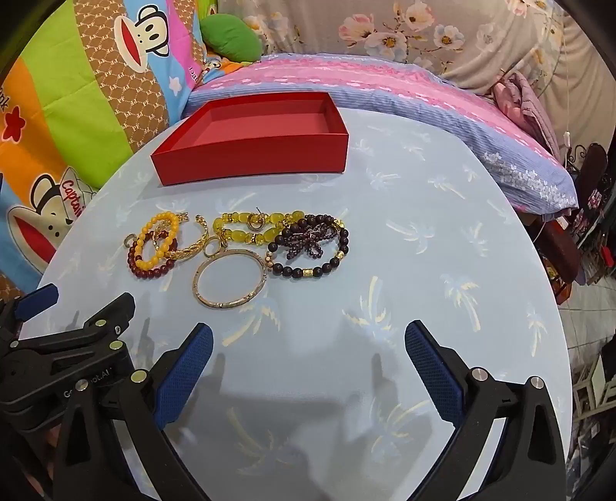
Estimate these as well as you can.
Q: Which one is closer up, the point at [355, 328] or the point at [183, 166]?
A: The point at [355, 328].
Q: Going by depth from the camera, is the point at [332, 170] the nearer one relative to the point at [324, 320]?
A: No.
Q: If I'm looking through this camera, how far away is the point at [323, 191]?
A: 25.2 cm.
Q: how far away is the point at [323, 191] from the point at [226, 365]
A: 19.4 cm.
Q: What's the as-the-crow-flies distance from the point at [183, 166] to the point at [355, 328]?
A: 26.1 cm.
